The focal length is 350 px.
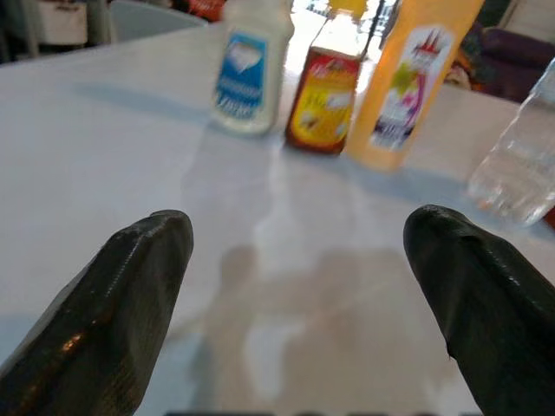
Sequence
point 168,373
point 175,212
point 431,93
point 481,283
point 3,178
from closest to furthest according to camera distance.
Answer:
point 481,283
point 175,212
point 168,373
point 3,178
point 431,93

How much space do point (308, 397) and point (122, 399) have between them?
0.09 meters

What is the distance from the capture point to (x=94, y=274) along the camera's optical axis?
0.07 m

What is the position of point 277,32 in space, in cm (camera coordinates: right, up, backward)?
(-0.3, 13.2, -26.7)

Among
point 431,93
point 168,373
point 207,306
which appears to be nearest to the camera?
point 168,373

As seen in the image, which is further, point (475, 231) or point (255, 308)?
point (255, 308)

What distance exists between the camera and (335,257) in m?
0.21

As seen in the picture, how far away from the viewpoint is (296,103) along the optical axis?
29.1 centimetres

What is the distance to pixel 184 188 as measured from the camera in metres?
0.23

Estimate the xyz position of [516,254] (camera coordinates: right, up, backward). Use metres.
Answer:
(0.047, -0.010, -0.071)

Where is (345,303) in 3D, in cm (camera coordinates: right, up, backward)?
(3.3, -5.0, -18.0)

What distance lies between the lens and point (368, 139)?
301 millimetres

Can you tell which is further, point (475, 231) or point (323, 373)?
point (323, 373)

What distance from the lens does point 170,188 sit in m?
0.23

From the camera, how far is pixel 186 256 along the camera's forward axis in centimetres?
10.1

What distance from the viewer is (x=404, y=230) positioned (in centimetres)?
10.8

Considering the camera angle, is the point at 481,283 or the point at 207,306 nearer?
the point at 481,283

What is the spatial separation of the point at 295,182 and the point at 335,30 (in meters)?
0.12

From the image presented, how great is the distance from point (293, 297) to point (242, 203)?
80mm

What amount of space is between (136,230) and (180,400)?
0.08 metres

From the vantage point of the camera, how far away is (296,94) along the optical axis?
0.954 ft

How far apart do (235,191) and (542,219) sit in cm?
27.3

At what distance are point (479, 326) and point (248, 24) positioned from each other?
25.8 cm
